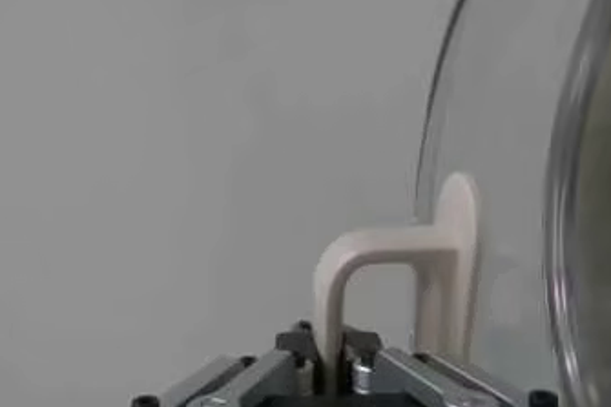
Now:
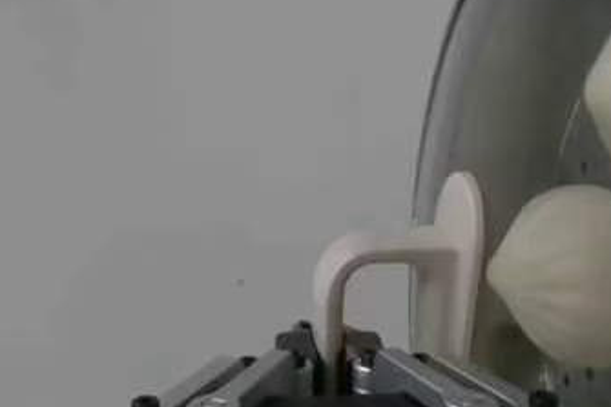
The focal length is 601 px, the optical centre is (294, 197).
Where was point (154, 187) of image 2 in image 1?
[293, 84]
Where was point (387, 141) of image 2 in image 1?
[513, 61]
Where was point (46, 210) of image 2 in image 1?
[192, 97]
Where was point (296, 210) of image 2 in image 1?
[421, 118]
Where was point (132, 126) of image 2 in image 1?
[281, 26]
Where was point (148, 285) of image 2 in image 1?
[276, 177]
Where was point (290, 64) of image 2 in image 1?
out of view
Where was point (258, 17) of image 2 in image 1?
out of view
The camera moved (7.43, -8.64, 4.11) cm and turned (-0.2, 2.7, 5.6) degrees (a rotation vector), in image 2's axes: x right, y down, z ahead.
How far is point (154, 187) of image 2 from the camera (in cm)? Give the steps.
In image 1: (293, 84)
Lens distortion: small
Corrected for the turn = (293, 84) rotated by (0.2, -2.7, -5.6) degrees = (254, 84)
Parallax in y = 84 - 187 = -103 px
Pixels from centre = 84 - 197 = -113 px
Depth = (focal length × move down - pixels from centre × move ahead) / parallax = (601 × (-8.64) - (-113) × 4.11) / (-103) = (-5192.64 - (-464.43)) / (-103) = -4728.21 / (-103) = 45.9 cm
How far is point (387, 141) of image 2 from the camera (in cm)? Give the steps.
In image 1: (513, 61)
Lens distortion: small
Corrected for the turn = (513, 61) rotated by (0.2, -2.7, -5.6) degrees = (468, 42)
Parallax in y = 42 - 141 = -99 px
Pixels from centre = 42 - 197 = -155 px
Depth = (focal length × move down - pixels from centre × move ahead) / parallax = (601 × (-8.64) - (-155) × 4.11) / (-99) = (-5192.64 - (-637.05)) / (-99) = -4555.59 / (-99) = 46.0 cm
